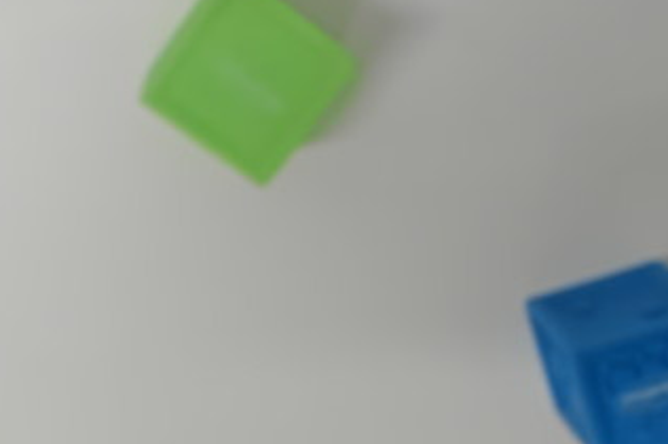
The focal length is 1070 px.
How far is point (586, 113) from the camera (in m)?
0.41
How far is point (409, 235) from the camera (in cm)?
42.3
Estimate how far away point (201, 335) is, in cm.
43.6
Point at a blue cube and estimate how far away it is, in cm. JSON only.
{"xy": [633, 347], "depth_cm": 38.2}
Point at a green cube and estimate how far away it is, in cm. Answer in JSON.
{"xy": [248, 77], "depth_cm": 35.8}
